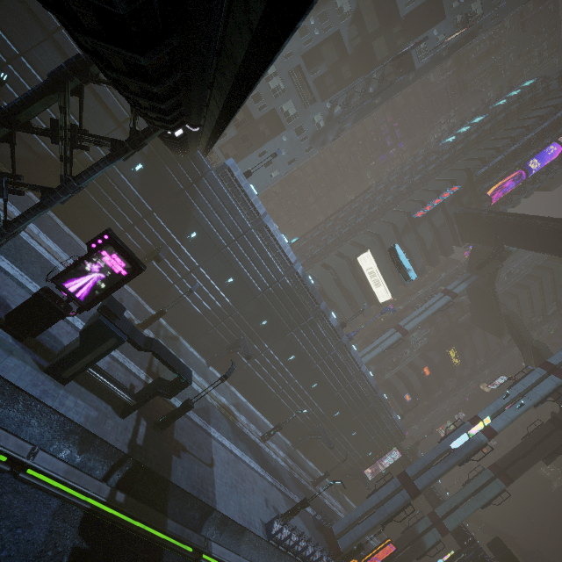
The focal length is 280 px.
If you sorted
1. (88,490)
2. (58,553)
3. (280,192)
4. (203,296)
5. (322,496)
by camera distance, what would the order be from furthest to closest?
(280,192) → (322,496) → (203,296) → (88,490) → (58,553)

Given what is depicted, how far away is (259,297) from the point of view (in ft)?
94.4

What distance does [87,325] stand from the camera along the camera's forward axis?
40.5 ft

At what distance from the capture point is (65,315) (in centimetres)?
1235

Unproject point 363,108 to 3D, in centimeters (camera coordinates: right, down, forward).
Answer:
(1150, -2416, 3934)

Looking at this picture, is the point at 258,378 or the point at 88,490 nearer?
the point at 88,490

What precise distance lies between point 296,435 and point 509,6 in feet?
221

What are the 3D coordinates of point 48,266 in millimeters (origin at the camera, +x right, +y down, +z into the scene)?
(-14155, -883, 17125)

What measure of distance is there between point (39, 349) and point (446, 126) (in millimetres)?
89323

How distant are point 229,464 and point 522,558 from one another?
297 feet

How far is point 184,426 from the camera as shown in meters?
18.9

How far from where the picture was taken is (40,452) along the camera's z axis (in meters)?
10.5

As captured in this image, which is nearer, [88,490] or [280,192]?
[88,490]

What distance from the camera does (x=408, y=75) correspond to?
3966 cm

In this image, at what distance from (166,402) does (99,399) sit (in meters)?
5.40

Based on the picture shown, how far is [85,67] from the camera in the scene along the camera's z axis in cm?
927

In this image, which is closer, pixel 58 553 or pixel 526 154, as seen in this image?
pixel 58 553

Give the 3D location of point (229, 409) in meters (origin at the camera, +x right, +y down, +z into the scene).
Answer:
(-4.93, 12.35, 26.97)

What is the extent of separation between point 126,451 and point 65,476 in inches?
116

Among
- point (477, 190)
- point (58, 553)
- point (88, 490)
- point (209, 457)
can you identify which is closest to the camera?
point (58, 553)

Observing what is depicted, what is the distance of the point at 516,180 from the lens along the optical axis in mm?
46406

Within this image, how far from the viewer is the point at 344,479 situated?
138 feet

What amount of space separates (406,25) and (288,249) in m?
35.6
